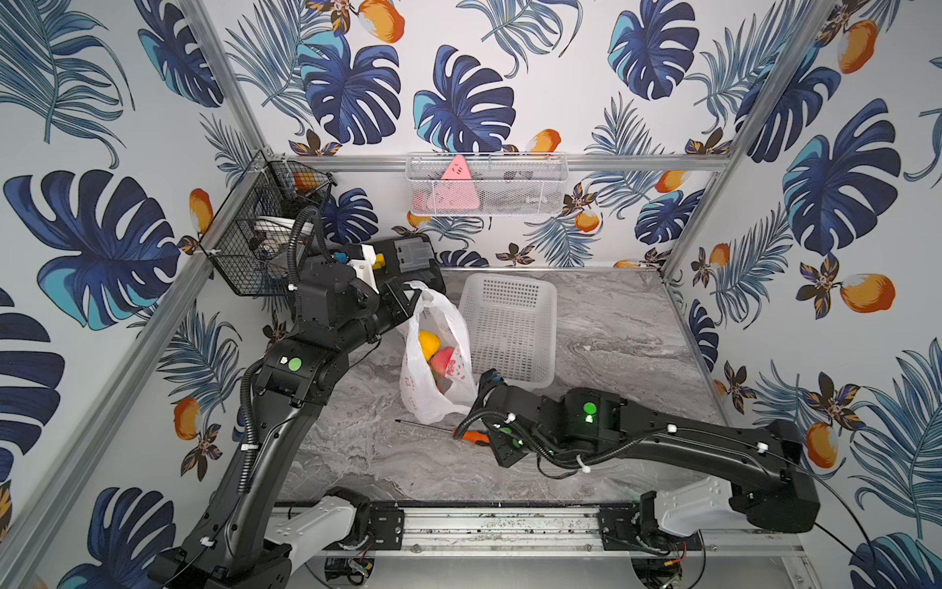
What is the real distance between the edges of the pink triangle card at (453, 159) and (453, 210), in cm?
12.3
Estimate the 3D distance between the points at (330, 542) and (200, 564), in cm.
26.8
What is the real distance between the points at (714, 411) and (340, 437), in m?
0.941
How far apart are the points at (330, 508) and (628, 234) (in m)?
1.087
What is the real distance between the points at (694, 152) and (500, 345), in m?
0.715
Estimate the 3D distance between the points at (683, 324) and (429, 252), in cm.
83.2
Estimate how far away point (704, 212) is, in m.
1.046
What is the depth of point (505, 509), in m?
0.787
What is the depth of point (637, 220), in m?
1.128
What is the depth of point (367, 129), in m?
0.897
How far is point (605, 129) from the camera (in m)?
0.899
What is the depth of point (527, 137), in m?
0.917
